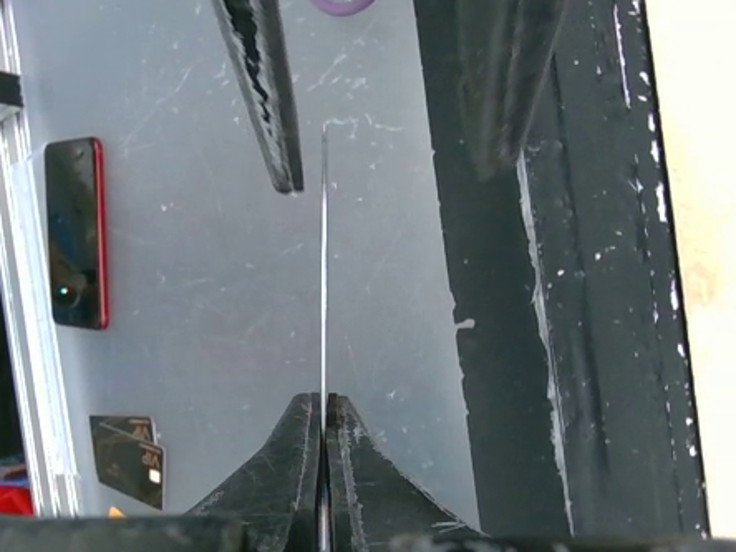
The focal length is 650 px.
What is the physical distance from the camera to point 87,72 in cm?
53.2

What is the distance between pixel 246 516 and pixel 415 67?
331 mm

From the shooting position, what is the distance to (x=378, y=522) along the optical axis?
0.073 meters

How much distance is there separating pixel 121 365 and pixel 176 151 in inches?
7.17

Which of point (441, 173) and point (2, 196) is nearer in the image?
point (441, 173)

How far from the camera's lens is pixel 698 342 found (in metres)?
0.303

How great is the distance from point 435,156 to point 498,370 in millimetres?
121

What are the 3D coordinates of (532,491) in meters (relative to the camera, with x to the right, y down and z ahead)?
(0.087, 0.113, 0.340)

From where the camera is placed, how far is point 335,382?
16.01 inches

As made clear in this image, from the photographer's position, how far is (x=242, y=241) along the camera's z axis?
444 millimetres

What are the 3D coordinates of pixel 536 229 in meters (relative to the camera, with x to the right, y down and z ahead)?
(0.085, -0.023, 0.338)

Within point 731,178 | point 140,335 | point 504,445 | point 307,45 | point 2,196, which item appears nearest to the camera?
point 731,178

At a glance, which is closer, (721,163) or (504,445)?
(721,163)

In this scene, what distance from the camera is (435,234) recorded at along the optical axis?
1.202 feet

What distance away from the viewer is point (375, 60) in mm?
384

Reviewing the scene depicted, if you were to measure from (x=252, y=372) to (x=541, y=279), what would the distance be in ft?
0.686

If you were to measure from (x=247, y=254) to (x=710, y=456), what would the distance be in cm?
29.5

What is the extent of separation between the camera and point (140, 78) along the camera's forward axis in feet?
1.625

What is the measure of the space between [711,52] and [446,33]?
12.8cm

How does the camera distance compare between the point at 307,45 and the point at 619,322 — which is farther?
the point at 307,45

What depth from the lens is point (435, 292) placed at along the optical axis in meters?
0.368

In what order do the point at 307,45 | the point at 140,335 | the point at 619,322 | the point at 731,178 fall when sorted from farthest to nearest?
the point at 140,335
the point at 307,45
the point at 619,322
the point at 731,178

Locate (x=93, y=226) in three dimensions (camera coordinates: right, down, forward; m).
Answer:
(-0.224, -0.041, 0.525)
